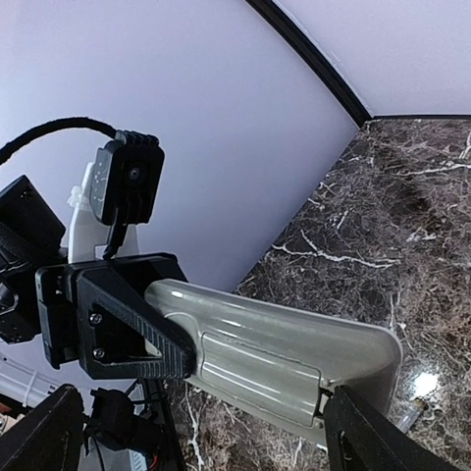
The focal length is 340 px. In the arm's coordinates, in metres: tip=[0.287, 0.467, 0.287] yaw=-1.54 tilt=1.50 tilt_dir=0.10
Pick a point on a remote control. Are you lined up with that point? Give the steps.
Remote control: at (292, 339)
Spot straight below the gripper: (283, 439)
Gap right in the picture ≈ 0.025 m
Gap up in the picture ≈ 0.022 m
Picture right, in the arm's axes = (cos(yaw), sin(yaw)) = (cos(-1.54), sin(-1.54)) = (0.031, -1.000)
Picture up, in the arm's axes = (-sin(yaw), cos(yaw)) = (1.000, 0.031)
Move = gap right * picture right + gap up * picture up = 0.025 * (0.031, -1.000) + 0.022 * (1.000, 0.031) = (0.023, -0.024) m
Goal = tip + move = (0.287, 0.467) + (0.023, -0.024) = (0.310, 0.443) m
Length of the move = sqrt(0.023^2 + (-0.024)^2) = 0.033 m
Lined up (within 0.02 m)? 0.033 >= 0.02, so no
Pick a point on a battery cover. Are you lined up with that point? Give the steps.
Battery cover: at (258, 368)
Spot straight below the gripper: (283, 439)
Gap right in the picture ≈ 0.007 m, ignoring height (the point only appears left of the landing spot because of the viewpoint)
Gap up in the picture ≈ 0.022 m
Picture right, in the arm's axes = (cos(yaw), sin(yaw)) = (cos(-1.54), sin(-1.54)) = (0.031, -1.000)
Picture up, in the arm's axes = (-sin(yaw), cos(yaw)) = (1.000, 0.031)
Move = gap right * picture right + gap up * picture up = 0.007 * (0.031, -1.000) + 0.022 * (1.000, 0.031) = (0.022, -0.006) m
Goal = tip + move = (0.287, 0.467) + (0.022, -0.006) = (0.309, 0.461) m
Length of the move = sqrt(0.022^2 + (-0.006)^2) = 0.023 m
Lined up (within 0.02 m)? 0.023 >= 0.02, so no
